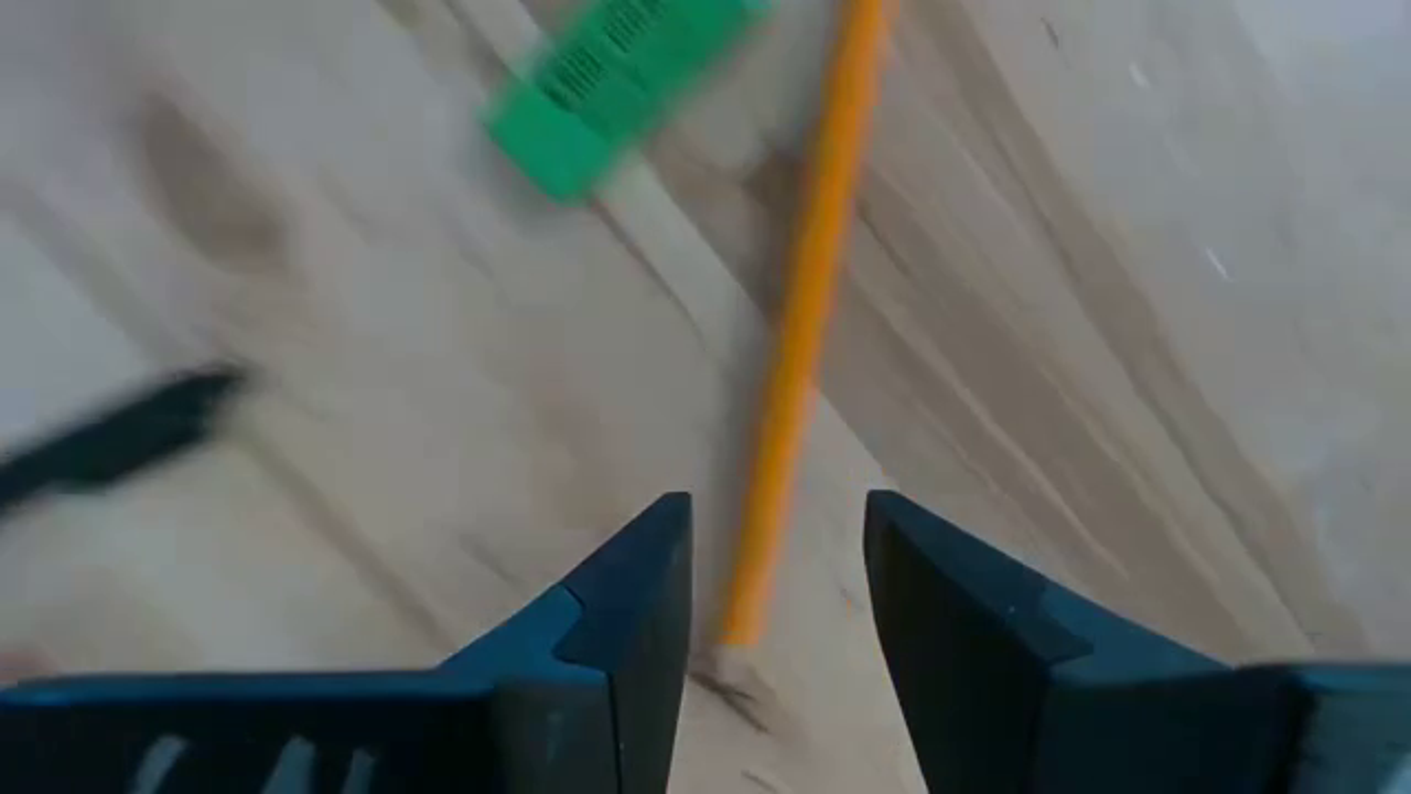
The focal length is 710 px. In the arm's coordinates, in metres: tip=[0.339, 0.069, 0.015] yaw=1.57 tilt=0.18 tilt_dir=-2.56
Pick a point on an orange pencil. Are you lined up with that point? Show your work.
Orange pencil: pixel (849, 95)
Spot straight below the gripper: (788, 477)
Gap right in the picture ≈ 0.009 m
Gap up in the picture ≈ 0.064 m
Picture right, in the arm's axes = (cos(yaw), sin(yaw)) = (cos(1.57), sin(1.57)) = (0.001, 1.000)
Picture up, in the arm's axes = (-sin(yaw), cos(yaw)) = (-1.000, 0.001)
Move = gap right · picture right + gap up · picture up = 0.009 · (0.001, 1.000) + 0.064 · (-1.000, 0.001) = (-0.064, 0.009) m
Goal = tip + move = (0.339, 0.069) + (-0.064, 0.009) = (0.275, 0.078) m
Length of the move = √((-0.064)² + 0.009²) = 0.065 m
Lined up (within 0.02 m)? 0.065 ≥ 0.02, so no
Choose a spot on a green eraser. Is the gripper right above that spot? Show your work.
Green eraser: pixel (596, 89)
Spot straight below the gripper: (788, 477)
Gap right in the picture ≈ -0.032 m
Gap up in the picture ≈ 0.065 m
Picture right, in the arm's axes = (cos(yaw), sin(yaw)) = (cos(1.57), sin(1.57)) = (0.001, 1.000)
Picture up, in the arm's axes = (-sin(yaw), cos(yaw)) = (-1.000, 0.001)
Move = gap right · picture right + gap up · picture up = -0.032 · (0.001, 1.000) + 0.065 · (-1.000, 0.001) = (-0.065, -0.032) m
Goal = tip + move = (0.339, 0.069) + (-0.065, -0.032) = (0.274, 0.037) m
Length of the move = √((-0.065)² + (-0.032)²) = 0.072 m
Lined up (within 0.02 m)? 0.072 ≥ 0.02, so no
